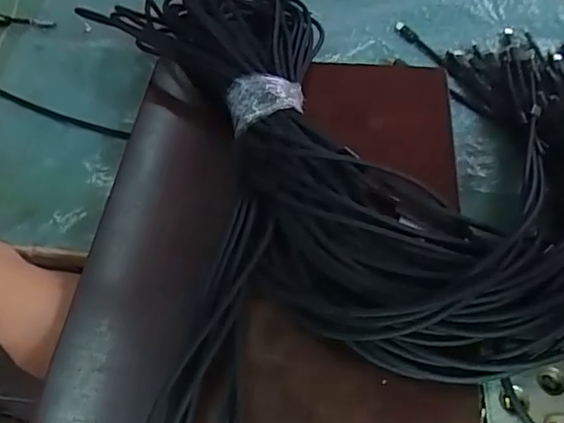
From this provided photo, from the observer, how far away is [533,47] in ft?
1.57

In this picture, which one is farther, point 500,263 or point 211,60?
point 211,60

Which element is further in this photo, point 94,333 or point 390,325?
point 94,333

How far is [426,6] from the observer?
0.52 meters

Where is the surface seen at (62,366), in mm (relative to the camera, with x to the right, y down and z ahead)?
(-144, 102, 378)

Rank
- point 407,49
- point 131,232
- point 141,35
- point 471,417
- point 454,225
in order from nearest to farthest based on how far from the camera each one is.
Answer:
point 471,417 < point 454,225 < point 131,232 < point 141,35 < point 407,49

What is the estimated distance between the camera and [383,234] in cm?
31.8

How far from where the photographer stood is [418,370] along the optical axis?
11.38 inches

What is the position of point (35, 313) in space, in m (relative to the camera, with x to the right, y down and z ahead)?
(-0.147, 0.061, 0.345)

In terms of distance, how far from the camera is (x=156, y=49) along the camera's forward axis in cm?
42.4

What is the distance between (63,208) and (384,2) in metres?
0.34

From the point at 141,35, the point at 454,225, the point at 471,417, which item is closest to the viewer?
the point at 471,417

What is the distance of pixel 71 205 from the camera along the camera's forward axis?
0.41 m

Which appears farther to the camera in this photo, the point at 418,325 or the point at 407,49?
the point at 407,49

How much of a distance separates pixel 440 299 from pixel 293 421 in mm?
98

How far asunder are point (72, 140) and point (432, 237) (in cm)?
28.9

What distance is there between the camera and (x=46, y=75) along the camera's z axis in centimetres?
49.5

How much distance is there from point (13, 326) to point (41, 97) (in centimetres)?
21.4

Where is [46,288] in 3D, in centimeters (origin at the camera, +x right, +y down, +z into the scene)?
(-14.4, 4.7, 35.2)

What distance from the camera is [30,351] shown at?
1.138 feet

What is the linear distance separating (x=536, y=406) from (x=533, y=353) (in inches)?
1.22

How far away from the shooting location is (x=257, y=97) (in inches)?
14.90

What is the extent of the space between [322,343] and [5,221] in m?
0.25
